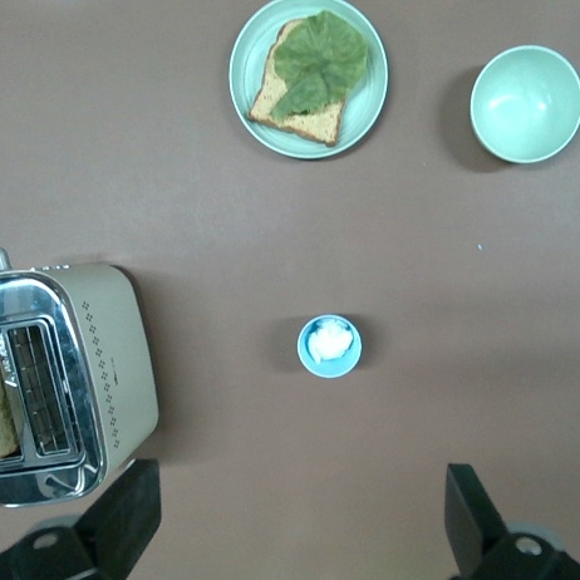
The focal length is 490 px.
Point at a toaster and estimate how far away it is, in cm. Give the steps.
Position in the image: (63, 332)
Opposite edges: (23, 270), (75, 498)
Size in pixels = √((75 − 23)² + (498 − 270)²) = 234 px
True size ≈ 25.5 cm
Distance = focal length × true size ÷ size in pixels = 490 × 25.5 ÷ 234 = 53.4 cm
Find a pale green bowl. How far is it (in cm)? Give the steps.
Position in the image: (526, 103)
Opposite edges: (527, 45), (527, 162)
Size in pixels = 162 − 45 = 117 px
True size ≈ 13.5 cm
Distance = focal length × true size ÷ size in pixels = 490 × 13.5 ÷ 117 = 56.5 cm
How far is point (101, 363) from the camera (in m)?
0.533
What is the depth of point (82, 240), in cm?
65.8
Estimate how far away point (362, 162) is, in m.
0.641
